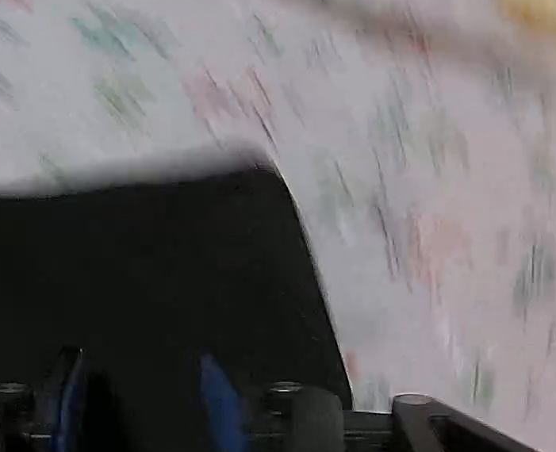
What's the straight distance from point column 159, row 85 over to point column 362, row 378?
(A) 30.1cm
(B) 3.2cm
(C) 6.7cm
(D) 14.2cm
(D) 14.2cm
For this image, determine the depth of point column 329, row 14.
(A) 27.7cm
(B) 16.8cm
(A) 27.7cm
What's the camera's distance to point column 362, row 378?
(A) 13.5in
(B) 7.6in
(B) 7.6in
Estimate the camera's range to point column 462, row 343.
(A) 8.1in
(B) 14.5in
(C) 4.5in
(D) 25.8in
(A) 8.1in
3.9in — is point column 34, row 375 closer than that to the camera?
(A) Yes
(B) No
(B) No
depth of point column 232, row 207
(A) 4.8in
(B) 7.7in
(B) 7.7in
